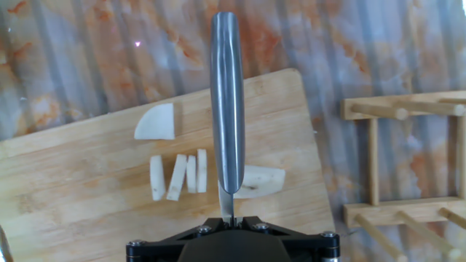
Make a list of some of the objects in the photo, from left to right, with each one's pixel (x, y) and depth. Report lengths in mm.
wooden cutting board: [80, 191], 336 mm
white vegetable slice: [157, 123], 322 mm
white vegetable slice: [157, 181], 304 mm
white vegetable slice: [178, 178], 303 mm
white vegetable slice: [191, 169], 304 mm
white vegetable slice: [202, 153], 325 mm
white vegetable slice: [258, 181], 306 mm
wooden dish rack: [412, 214], 345 mm

